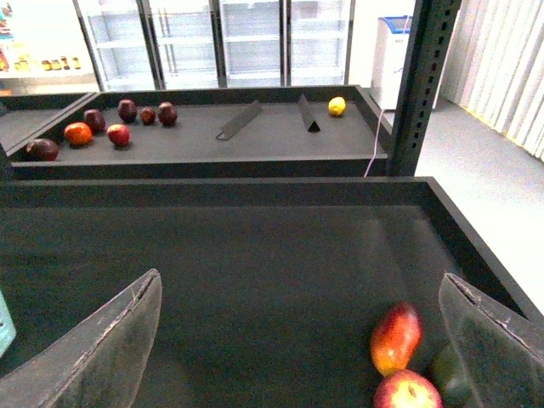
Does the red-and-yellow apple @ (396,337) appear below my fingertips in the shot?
yep
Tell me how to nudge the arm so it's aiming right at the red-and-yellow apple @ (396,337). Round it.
right: 17 centimeters; down: 33 centimeters
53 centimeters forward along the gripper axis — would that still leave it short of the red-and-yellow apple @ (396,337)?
nope
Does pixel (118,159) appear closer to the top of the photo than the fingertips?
yep
